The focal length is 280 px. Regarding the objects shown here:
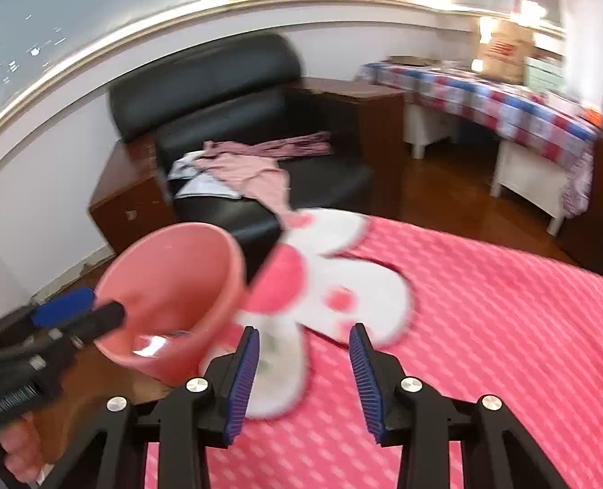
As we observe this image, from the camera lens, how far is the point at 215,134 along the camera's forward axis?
94.9cm

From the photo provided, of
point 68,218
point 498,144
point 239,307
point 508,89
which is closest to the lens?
point 239,307

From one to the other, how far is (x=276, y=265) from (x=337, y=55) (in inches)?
57.90

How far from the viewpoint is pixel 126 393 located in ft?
2.310

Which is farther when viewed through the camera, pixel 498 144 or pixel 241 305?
pixel 498 144

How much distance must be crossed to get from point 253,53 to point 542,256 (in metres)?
1.438

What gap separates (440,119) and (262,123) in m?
1.096

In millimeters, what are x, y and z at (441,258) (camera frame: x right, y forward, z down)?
(162, 295, 14)

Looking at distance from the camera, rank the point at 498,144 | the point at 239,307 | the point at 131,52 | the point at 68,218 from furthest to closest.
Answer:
the point at 498,144
the point at 68,218
the point at 131,52
the point at 239,307

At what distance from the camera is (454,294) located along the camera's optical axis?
0.866ft

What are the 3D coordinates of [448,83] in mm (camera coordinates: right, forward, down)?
(671, 1001, -758)

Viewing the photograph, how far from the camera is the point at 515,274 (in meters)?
0.253

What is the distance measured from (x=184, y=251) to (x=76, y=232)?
3.926ft

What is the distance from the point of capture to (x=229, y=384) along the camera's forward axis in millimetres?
75

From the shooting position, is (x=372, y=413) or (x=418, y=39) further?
(x=418, y=39)

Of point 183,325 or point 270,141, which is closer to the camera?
point 183,325

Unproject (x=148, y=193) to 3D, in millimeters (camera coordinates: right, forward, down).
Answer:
(-326, 528, -113)

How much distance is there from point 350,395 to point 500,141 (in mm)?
1911

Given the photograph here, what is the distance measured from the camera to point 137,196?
0.517 meters

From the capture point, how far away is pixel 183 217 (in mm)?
707

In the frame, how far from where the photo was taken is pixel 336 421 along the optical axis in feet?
0.648

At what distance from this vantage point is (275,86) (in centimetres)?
101.5

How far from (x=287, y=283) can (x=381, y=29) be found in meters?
1.757
